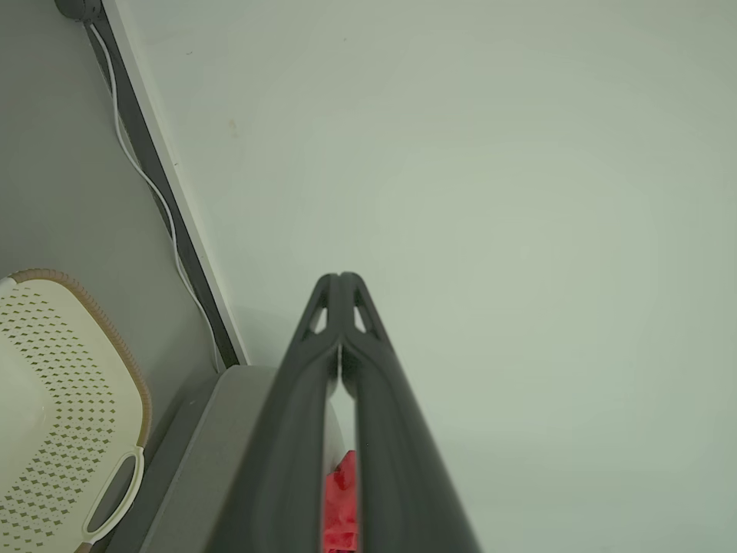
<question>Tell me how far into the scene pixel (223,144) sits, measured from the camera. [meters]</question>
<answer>0.578m.</answer>
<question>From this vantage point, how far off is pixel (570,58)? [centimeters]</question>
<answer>Maybe 47.9cm.</answer>
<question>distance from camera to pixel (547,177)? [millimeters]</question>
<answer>Roughly 580mm.</answer>
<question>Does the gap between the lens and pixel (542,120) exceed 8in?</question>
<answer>yes</answer>
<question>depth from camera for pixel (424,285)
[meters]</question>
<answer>It's 0.733m away.</answer>
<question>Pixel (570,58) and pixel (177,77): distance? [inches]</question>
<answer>Roughly 21.1in in a straight line.</answer>
